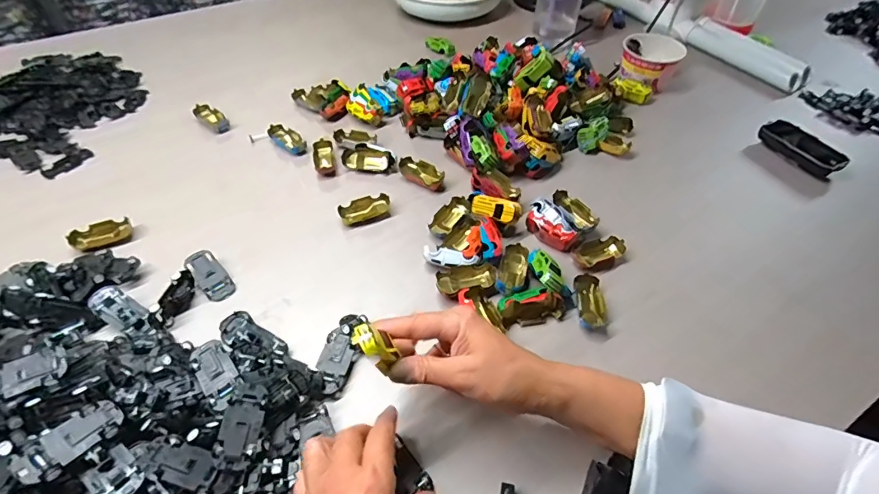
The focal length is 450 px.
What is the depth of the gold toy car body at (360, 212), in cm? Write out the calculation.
Edges: (339, 216), (390, 202)
Physical span: about 6.7 cm
Span in the image = sqrt((390 - 339)^2 + (216 - 202)^2) = 53 px
Depth = focal length * physical span / span in the image = 450 * 6.7 / 53 = 56.9 cm
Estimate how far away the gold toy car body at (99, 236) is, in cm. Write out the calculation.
Edges: (68, 244), (132, 226)
Physical span: about 7.9 cm
Span in the image = sqrt((132 - 68)^2 + (244 - 226)^2) = 66 px
Depth = focal length * physical span / span in the image = 450 * 7.9 / 66 = 53.9 cm
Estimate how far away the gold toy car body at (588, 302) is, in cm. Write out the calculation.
Edges: (583, 273), (597, 330)
Physical span: about 6.2 cm
Span in the image = sqrt((597 - 583)^2 + (330 - 273)^2) = 59 px
Depth = focal length * physical span / span in the image = 450 * 6.2 / 59 = 47.3 cm
